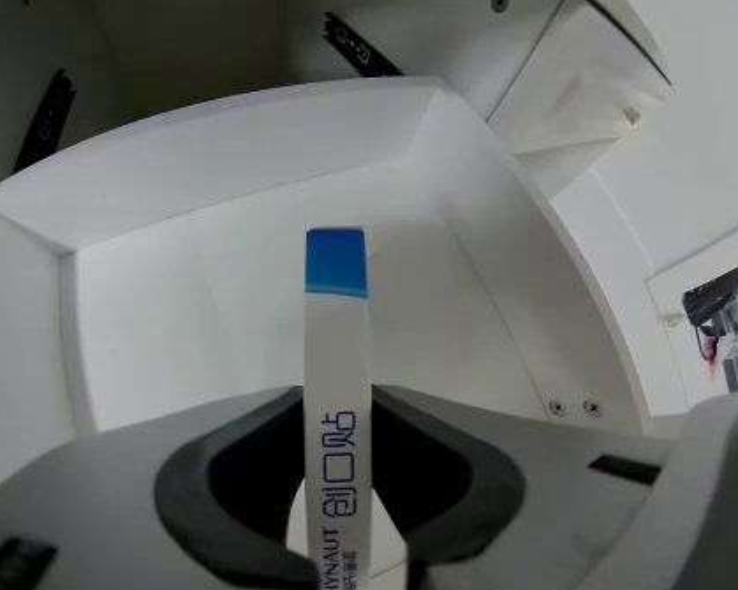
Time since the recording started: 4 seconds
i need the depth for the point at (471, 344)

It's about 0.195 meters away.

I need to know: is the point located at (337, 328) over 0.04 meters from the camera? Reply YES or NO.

YES.

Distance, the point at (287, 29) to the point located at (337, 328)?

About 0.604 meters, straight-line.

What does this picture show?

A gripper with dark fingers holds a slim white and blue package with Chinese lettering over an empty white drawer.

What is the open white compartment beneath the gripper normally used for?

Storing things

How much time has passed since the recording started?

4 seconds have passed since the recording started.

